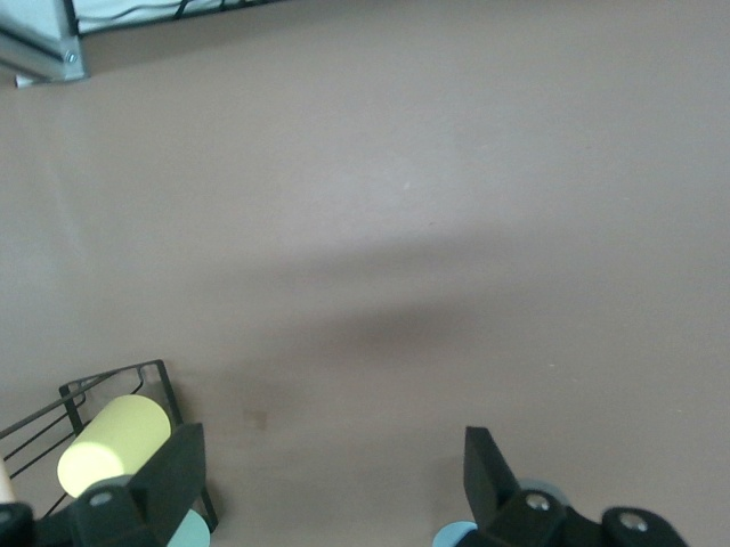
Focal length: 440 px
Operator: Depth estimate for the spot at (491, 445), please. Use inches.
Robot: 5.2 in
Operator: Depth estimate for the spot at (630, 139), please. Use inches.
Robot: 18.2 in
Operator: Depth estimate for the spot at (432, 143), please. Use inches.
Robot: 18.8 in
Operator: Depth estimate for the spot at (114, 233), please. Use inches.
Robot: 20.1 in
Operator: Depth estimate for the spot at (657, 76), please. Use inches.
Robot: 17.9 in
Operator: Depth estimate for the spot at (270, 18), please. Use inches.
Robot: 18.5 in
